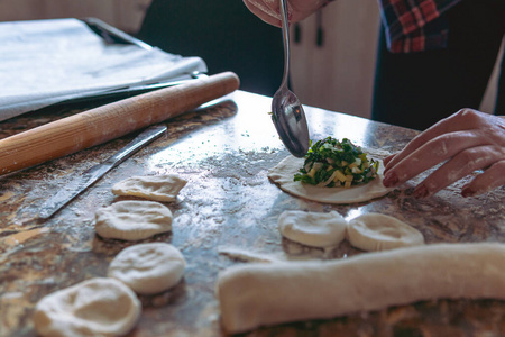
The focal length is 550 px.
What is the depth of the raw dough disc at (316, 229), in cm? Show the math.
Edges: (278, 228), (346, 229)
Physical size ≈ 4.9 cm
Size in the image = √((346 - 278)² + (229 - 228)²) = 68 px
Depth = focal length · physical size / size in the image = 550 · 4.9 / 68 = 39.6 cm
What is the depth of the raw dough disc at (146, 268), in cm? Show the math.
Edges: (108, 268), (185, 268)
Physical size ≈ 5.0 cm
Size in the image = 185 - 108 = 77 px
Depth = focal length · physical size / size in the image = 550 · 5.0 / 77 = 35.7 cm
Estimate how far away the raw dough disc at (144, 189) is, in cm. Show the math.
Edges: (111, 188), (183, 187)
Physical size ≈ 6.0 cm
Size in the image = √((183 - 111)² + (188 - 187)²) = 72 px
Depth = focal length · physical size / size in the image = 550 · 6.0 / 72 = 45.8 cm
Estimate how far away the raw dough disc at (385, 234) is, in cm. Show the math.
Edges: (346, 235), (423, 235)
Physical size ≈ 5.5 cm
Size in the image = 423 - 346 = 77 px
Depth = focal length · physical size / size in the image = 550 · 5.5 / 77 = 39.3 cm
